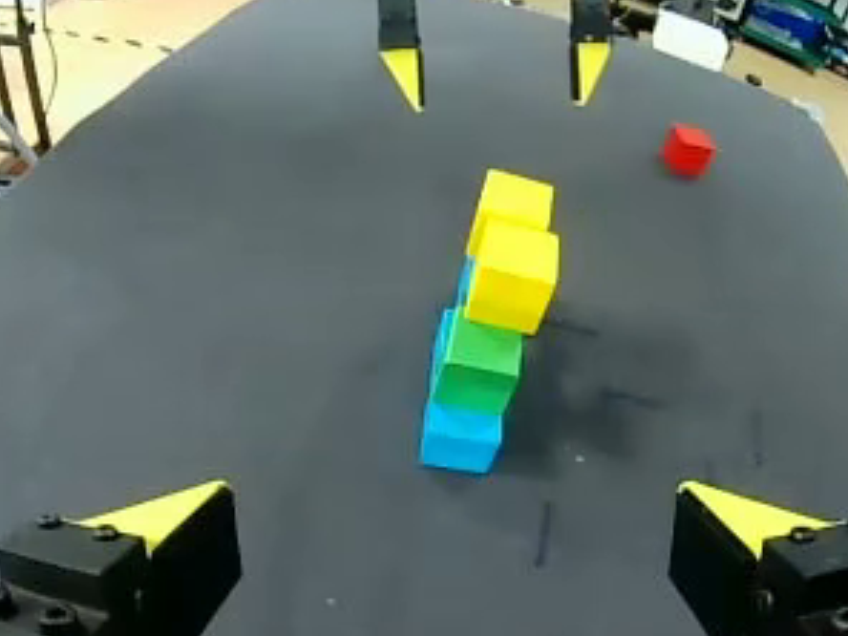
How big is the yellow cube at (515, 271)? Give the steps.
True span ~ 4.1 cm
Edges: (501, 328), (526, 228)
Span in the image = sqrt((526 - 501)**2 + (328 - 228)**2) = 103 px
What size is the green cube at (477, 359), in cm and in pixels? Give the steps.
True span ~ 3.3 cm
Edges: (469, 408), (484, 326)
Span in the image = sqrt((484 - 469)**2 + (408 - 326)**2) = 83 px
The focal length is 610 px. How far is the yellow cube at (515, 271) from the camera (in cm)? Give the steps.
Depth = focal length * true span / span in the image = 610 * 4.1 / 103 = 24.3 cm
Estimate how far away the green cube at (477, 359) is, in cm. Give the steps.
Depth = focal length * true span / span in the image = 610 * 3.3 / 83 = 24.3 cm
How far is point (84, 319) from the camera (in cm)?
27.1
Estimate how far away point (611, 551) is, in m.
0.243
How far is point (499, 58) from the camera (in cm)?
56.8
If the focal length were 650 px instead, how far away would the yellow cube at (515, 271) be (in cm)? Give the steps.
Depth = focal length * true span / span in the image = 650 * 4.1 / 103 = 25.9 cm
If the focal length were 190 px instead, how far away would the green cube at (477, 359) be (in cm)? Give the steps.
Depth = focal length * true span / span in the image = 190 * 3.3 / 83 = 7.6 cm
